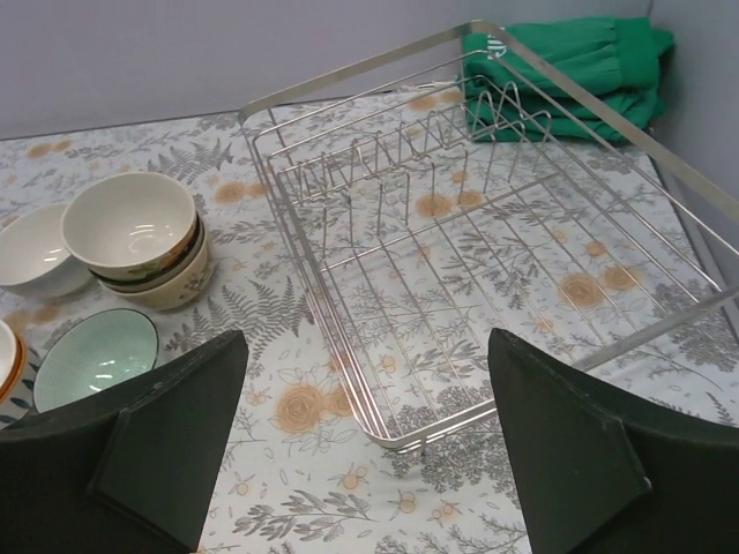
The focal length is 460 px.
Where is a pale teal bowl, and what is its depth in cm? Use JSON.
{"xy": [111, 346], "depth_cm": 42.5}
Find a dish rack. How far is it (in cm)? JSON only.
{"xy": [422, 231], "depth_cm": 45.7}
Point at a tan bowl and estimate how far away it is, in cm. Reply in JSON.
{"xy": [188, 283], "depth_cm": 43.7}
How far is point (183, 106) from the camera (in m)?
0.724
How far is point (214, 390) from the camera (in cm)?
11.8
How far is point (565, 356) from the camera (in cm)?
38.8
